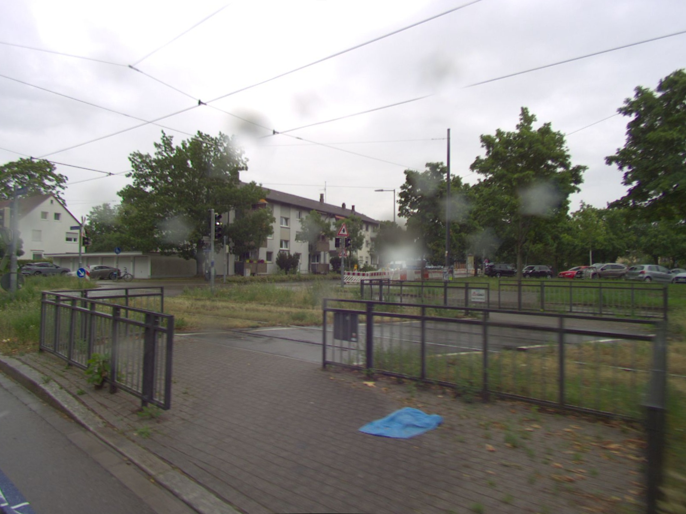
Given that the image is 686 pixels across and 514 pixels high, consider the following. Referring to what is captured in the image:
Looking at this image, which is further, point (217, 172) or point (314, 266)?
point (314, 266)

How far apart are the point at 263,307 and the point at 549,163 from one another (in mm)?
17708

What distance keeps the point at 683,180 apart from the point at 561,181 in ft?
16.5

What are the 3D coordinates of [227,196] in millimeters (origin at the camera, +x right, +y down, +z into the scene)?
(-9494, -4817, 34671)

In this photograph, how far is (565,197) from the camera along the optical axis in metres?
25.1

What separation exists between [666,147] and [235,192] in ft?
89.5

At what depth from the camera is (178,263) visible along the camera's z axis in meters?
43.3

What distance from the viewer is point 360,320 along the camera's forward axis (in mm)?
10702

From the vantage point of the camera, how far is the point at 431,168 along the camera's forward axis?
33.3 metres

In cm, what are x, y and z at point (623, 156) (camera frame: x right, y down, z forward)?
(1434, -498, 2260)

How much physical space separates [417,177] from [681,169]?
16.9m

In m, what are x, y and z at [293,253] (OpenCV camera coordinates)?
(-6.36, -0.42, 54.29)

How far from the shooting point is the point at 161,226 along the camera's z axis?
114ft

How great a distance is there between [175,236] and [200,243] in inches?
224

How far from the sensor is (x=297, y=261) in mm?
49839

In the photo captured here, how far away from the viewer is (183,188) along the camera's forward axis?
39.8m

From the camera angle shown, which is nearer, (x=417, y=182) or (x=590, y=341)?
(x=590, y=341)

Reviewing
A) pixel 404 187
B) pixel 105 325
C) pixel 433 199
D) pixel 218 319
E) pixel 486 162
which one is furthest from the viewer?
pixel 404 187

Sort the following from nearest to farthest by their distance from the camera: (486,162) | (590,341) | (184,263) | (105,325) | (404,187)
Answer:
(590,341), (105,325), (486,162), (404,187), (184,263)

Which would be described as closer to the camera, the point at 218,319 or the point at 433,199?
the point at 218,319

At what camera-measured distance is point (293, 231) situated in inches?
2139

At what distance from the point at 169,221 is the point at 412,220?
22.6 m

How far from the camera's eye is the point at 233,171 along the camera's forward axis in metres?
35.5
